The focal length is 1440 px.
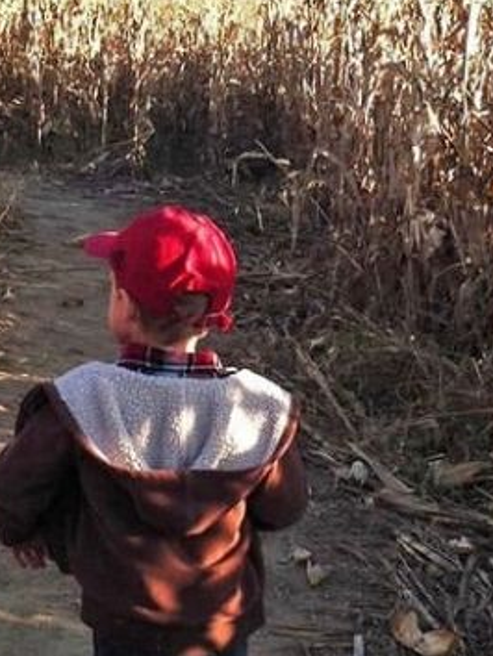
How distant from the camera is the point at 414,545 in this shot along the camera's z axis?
4427mm

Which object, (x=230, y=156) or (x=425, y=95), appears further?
(x=230, y=156)

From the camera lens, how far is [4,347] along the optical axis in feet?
20.8

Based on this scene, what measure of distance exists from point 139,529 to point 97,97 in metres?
9.66

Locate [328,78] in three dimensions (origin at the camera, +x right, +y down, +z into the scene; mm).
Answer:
(440, -1335, 7734)

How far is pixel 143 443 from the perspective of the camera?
238 cm

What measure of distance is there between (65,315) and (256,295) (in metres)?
0.97

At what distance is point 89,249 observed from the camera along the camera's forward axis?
2500mm

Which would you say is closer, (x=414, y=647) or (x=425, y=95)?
(x=414, y=647)

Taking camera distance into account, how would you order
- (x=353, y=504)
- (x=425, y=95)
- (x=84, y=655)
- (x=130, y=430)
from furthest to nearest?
(x=425, y=95)
(x=353, y=504)
(x=84, y=655)
(x=130, y=430)

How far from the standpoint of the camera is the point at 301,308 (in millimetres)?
6916

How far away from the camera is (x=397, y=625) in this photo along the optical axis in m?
3.97

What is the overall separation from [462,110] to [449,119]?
0.17m

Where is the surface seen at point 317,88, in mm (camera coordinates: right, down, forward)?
(409, -1381, 8304)

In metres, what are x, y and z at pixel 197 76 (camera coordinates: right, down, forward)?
(-0.40, -2.05, 11.73)

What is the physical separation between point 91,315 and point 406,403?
2.10 m

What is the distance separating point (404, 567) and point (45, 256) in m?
4.28

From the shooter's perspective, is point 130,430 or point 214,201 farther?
point 214,201

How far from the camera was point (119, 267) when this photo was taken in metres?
2.38

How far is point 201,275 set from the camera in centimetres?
233

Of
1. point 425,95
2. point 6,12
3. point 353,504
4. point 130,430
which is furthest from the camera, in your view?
point 6,12

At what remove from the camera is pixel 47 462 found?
2408 millimetres

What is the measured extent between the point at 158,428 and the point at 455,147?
385 cm
